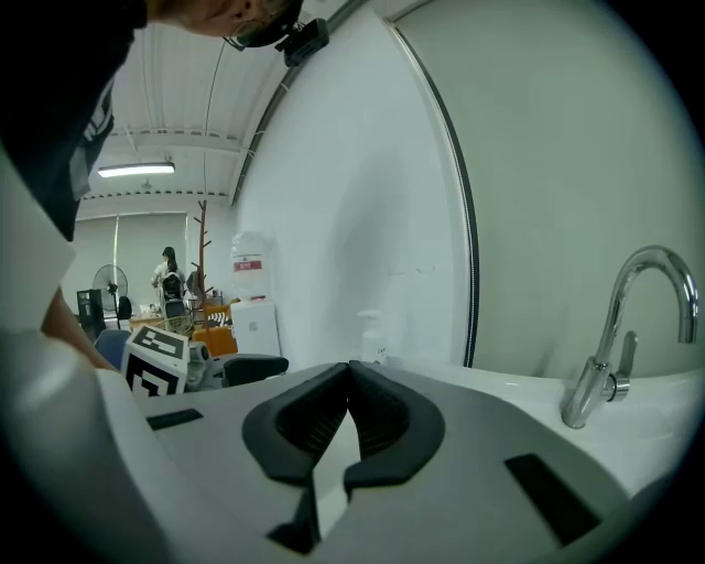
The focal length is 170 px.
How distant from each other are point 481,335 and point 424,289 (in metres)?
0.218

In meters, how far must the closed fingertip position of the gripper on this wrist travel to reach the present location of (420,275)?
0.271

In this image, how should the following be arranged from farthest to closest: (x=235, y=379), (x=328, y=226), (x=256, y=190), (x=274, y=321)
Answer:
1. (x=256, y=190)
2. (x=274, y=321)
3. (x=328, y=226)
4. (x=235, y=379)

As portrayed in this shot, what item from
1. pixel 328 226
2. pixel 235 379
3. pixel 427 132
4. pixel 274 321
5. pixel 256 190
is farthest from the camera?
pixel 256 190

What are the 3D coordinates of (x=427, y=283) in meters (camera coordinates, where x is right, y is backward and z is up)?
(0.152, -0.316, -0.009)

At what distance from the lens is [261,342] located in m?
1.002

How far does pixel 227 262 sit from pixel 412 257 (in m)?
3.949

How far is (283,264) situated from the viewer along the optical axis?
2.896ft

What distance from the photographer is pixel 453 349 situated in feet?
0.943

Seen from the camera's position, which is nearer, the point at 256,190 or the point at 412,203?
the point at 412,203

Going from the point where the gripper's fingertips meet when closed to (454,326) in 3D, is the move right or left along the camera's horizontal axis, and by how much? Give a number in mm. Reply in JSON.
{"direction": "right", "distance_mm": 204}

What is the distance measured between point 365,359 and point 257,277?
3.186 ft

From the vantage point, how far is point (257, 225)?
137.8 centimetres

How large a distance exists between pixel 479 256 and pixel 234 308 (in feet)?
4.036

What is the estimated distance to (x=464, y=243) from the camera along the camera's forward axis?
0.304 metres

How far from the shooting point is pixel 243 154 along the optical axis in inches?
63.75

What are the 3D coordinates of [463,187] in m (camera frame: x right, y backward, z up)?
(0.263, -0.321, 0.218)

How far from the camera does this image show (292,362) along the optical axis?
0.916m

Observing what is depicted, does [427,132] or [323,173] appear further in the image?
[323,173]

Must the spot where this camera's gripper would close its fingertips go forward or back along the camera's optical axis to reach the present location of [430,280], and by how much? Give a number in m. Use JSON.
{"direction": "forward", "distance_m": 0.205}

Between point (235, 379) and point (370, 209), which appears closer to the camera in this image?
point (235, 379)

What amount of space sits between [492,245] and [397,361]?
13.94 inches

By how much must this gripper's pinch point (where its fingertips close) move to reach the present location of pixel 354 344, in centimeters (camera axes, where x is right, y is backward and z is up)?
(1.2, -38.6, -14.8)

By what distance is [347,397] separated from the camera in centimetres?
9.3

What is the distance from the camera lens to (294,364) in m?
0.893

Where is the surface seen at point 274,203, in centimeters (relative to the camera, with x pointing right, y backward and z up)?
(-51.3, -98.2, 50.4)

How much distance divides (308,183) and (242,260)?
66.1cm
